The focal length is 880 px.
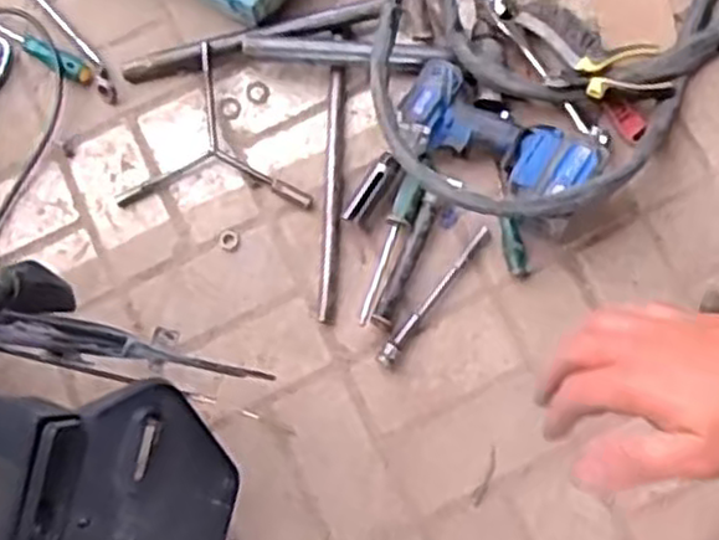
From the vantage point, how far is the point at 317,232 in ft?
3.479

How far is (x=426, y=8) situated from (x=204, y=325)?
1.550 feet

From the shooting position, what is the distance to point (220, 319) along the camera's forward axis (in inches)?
41.09

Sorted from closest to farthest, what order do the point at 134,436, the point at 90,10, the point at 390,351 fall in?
the point at 134,436, the point at 390,351, the point at 90,10

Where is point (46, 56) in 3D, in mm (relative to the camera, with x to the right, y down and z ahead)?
(-390, -266, 1090)

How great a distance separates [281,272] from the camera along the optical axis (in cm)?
104.4

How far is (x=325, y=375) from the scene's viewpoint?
102.0cm

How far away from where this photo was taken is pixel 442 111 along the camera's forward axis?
3.373 ft

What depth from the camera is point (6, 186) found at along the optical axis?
3.545ft

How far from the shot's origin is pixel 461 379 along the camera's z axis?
39.50 inches

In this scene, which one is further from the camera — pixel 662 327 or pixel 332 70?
pixel 332 70

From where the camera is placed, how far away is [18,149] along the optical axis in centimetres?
109.0

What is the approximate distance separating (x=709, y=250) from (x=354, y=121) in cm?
45.2

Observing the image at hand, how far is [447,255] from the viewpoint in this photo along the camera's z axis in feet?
3.425

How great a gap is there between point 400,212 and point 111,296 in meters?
0.356

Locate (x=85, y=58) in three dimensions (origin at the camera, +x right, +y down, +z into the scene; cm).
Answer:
(-34.1, -26.2, 108.7)

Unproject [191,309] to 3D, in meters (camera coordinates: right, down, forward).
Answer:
(-0.199, 0.047, 1.042)

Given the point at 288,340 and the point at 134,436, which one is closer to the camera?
the point at 134,436

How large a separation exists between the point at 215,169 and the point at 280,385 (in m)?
0.274

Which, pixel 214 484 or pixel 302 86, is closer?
pixel 214 484

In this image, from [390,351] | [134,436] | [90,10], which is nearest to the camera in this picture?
[134,436]

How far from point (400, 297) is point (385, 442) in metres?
0.168

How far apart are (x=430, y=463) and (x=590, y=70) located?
498 mm
